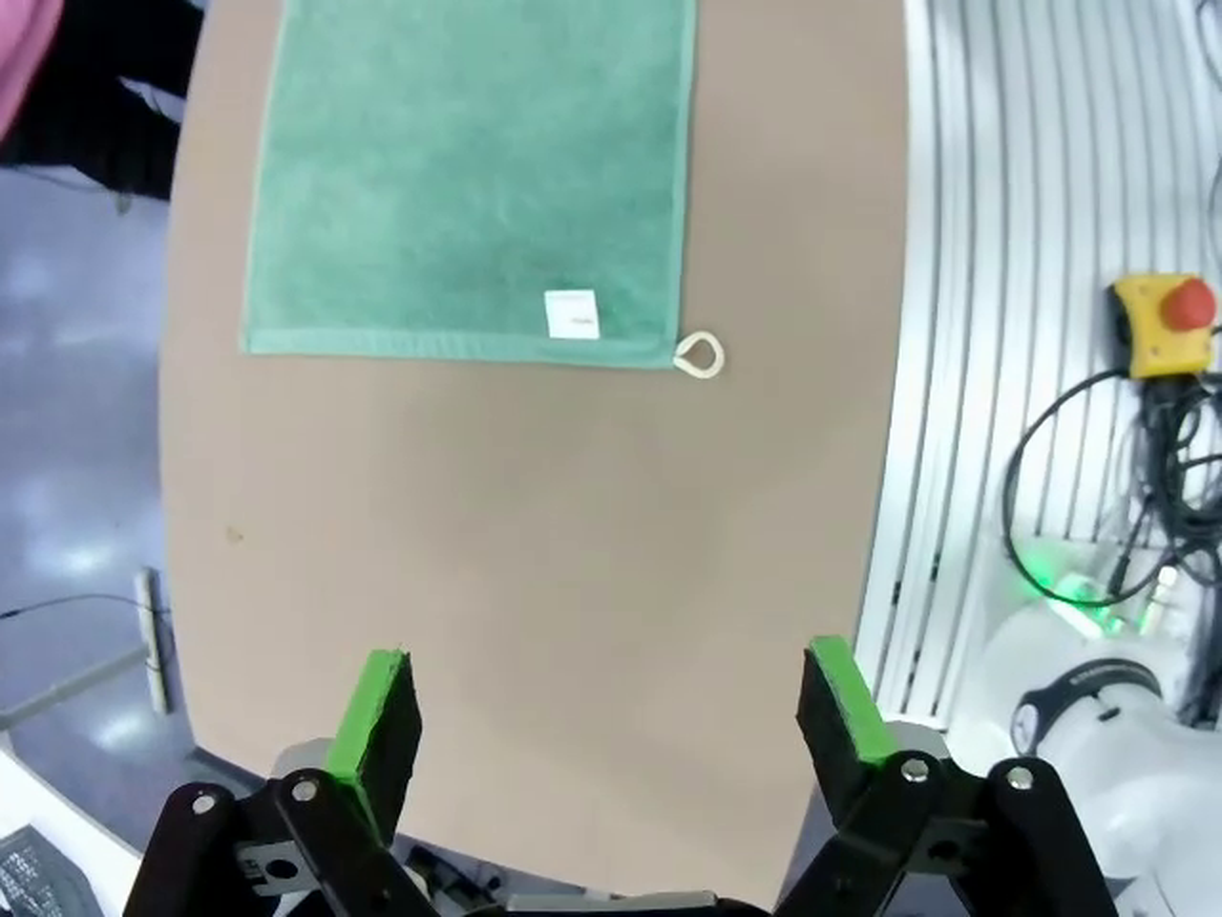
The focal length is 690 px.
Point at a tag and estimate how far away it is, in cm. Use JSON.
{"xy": [573, 316], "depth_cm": 43.7}
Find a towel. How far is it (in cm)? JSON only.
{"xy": [476, 163], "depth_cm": 43.4}
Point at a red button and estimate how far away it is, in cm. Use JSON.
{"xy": [1194, 302], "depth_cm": 36.2}
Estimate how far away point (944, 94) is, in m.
0.470
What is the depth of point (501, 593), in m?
0.483
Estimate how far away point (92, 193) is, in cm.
162.2
